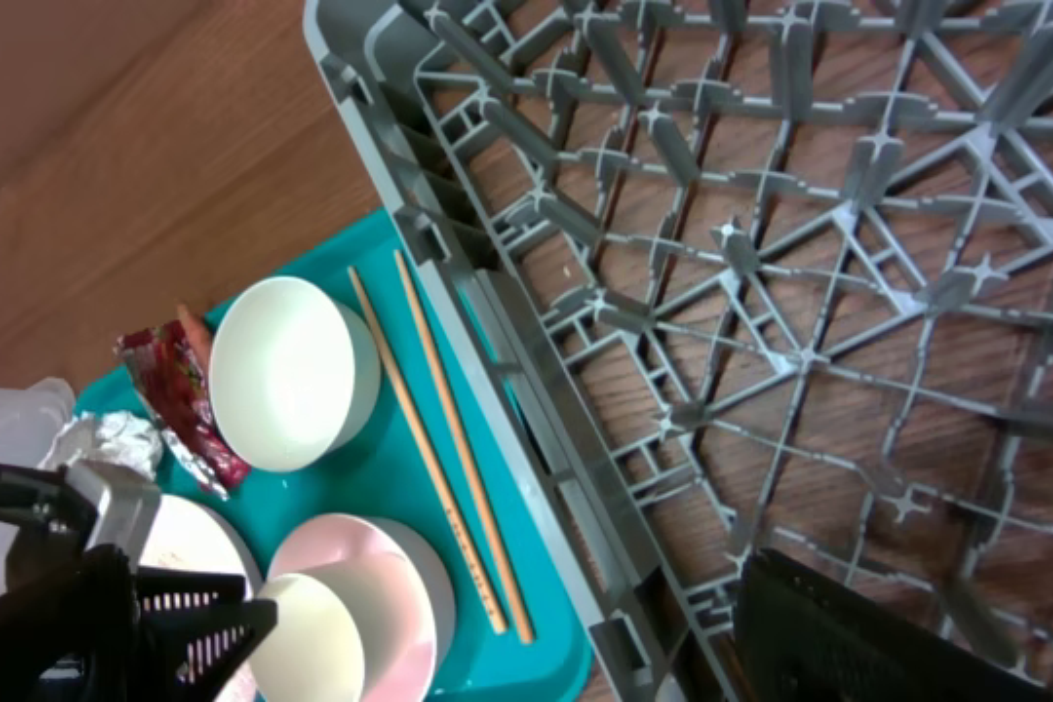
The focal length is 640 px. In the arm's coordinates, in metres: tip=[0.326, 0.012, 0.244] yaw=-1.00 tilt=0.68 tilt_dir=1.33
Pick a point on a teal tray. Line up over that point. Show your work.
Teal tray: at (367, 480)
Going straight down, the gripper lands at: (676, 442)
Gap right in the image ≈ -0.190 m
Gap up in the image ≈ -0.036 m
Image right, in the arm's axes = (cos(yaw), sin(yaw)) = (cos(-1.00), sin(-1.00)) = (0.540, -0.841)
Image up, in the arm's axes = (-sin(yaw), cos(yaw)) = (0.841, 0.540)
Move = gap right × image right + gap up × image up = -0.190 × (0.540, -0.841) + (-0.036) × (0.841, 0.540) = (-0.133, 0.140) m
Target = tip + move = (0.326, 0.012) + (-0.133, 0.140) = (0.193, 0.152) m
Length of the move = √((-0.133)² + 0.140²) = 0.193 m
Lined up already (within 0.02 m)? 0.193 ≥ 0.02, so no
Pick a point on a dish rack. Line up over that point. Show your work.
Dish rack: at (527, 145)
Going straight down, the gripper lands at: (676, 442)
Gap right in the image ≈ -0.069 m
Gap up in the image ≈ 0.153 m
Image right, in the arm's axes = (cos(yaw), sin(yaw)) = (cos(-1.00), sin(-1.00)) = (0.540, -0.841)
Image up, in the arm's axes = (-sin(yaw), cos(yaw)) = (0.841, 0.540)
Move = gap right × image right + gap up × image up = -0.069 × (0.540, -0.841) + 0.153 × (0.841, 0.540) = (0.091, 0.141) m
Target = tip + move = (0.326, 0.012) + (0.091, 0.141) = (0.417, 0.153) m
Length of the move = √(0.091² + 0.141²) = 0.168 m
Lined up already (within 0.02 m)? 0.168 ≥ 0.02, so no
